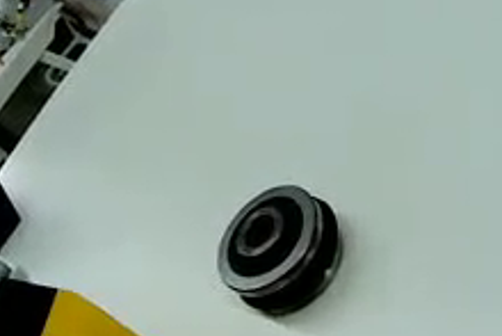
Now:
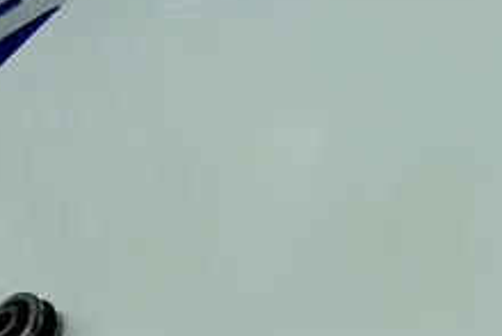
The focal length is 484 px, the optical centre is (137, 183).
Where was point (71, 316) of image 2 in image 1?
[354, 219]
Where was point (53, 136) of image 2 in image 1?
out of view
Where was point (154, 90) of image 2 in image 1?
out of view
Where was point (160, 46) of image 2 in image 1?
out of view
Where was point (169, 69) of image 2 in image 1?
out of view
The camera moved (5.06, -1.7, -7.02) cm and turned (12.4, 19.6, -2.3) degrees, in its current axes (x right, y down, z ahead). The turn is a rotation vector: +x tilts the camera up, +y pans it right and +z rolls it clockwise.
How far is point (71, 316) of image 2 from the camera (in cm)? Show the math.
In image 1: (354, 219)
Lens distortion: too large to triangulate
Estimated depth ≈ 23.5 cm
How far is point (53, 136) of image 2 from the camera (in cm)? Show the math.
In image 1: out of view, so can't triangulate
Estimated depth ≈ 44.5 cm
